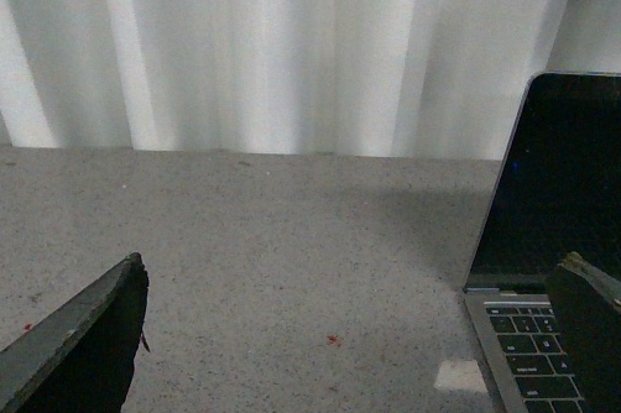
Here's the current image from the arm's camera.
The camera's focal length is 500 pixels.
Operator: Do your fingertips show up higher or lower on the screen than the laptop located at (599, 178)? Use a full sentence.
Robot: The fingertips are lower in the picture.
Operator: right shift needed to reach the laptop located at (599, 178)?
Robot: Yes
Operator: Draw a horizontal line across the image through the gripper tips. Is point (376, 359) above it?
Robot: No.
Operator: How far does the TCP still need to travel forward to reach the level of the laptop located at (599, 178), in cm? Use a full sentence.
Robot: The fingertips would draw even with the laptop located at (599, 178) after a forward move of 23 centimetres.
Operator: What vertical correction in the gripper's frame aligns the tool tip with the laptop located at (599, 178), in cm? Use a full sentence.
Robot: The up/down move of the end effector in its own frame that lines it up with the laptop located at (599, 178) is 12 centimetres down.
